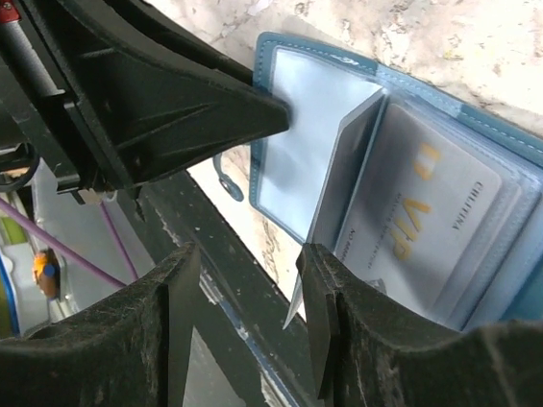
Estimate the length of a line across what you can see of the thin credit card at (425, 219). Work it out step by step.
True size ≈ 5.1 cm
Opposite edges: (359, 182), (468, 244)
Size in pixels = √((468 - 359)² + (244 - 182)²) = 125 px
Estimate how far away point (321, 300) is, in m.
0.108
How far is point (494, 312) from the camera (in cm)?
14.6
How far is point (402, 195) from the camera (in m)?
0.165
